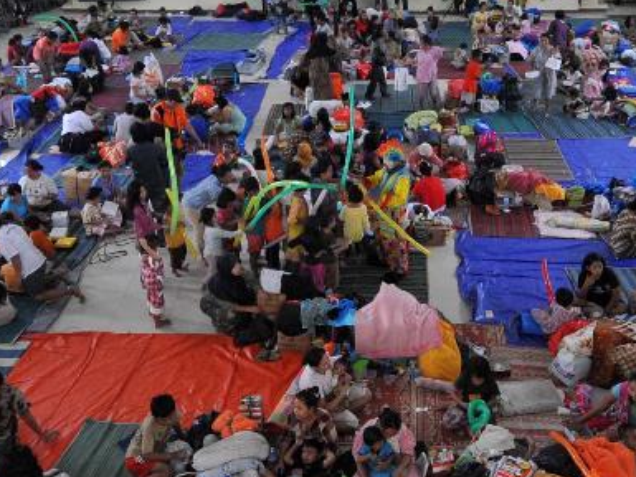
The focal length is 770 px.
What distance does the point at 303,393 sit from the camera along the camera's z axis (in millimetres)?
5776

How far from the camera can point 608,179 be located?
1069 cm

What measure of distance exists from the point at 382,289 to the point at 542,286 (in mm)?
2149

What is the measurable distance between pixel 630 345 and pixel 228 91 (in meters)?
9.65

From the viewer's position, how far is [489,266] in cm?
863

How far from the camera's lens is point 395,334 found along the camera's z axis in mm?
6983

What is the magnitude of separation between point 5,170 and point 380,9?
10942mm

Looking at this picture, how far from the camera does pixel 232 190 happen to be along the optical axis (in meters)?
8.36

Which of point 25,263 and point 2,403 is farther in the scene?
point 25,263

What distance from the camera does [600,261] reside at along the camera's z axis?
7.45 meters

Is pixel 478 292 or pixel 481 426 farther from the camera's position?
pixel 478 292

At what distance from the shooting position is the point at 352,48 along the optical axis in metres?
15.2

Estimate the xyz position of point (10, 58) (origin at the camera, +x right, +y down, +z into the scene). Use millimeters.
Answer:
(-6094, -3600, 15591)

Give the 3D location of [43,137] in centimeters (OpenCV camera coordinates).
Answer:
(-434, -161, 1246)

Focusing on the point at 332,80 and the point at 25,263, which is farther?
the point at 332,80

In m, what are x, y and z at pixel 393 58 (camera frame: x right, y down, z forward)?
(1.55, -3.62, 15.35)

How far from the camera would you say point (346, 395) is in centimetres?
653

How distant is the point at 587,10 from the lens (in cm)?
1953

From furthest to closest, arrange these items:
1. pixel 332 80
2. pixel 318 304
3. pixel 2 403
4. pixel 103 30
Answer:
pixel 103 30 → pixel 332 80 → pixel 318 304 → pixel 2 403

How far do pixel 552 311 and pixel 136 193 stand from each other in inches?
184

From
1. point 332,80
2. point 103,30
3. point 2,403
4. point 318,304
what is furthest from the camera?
point 103,30

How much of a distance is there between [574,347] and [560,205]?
3.76 m

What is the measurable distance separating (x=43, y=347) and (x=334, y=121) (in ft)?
18.6
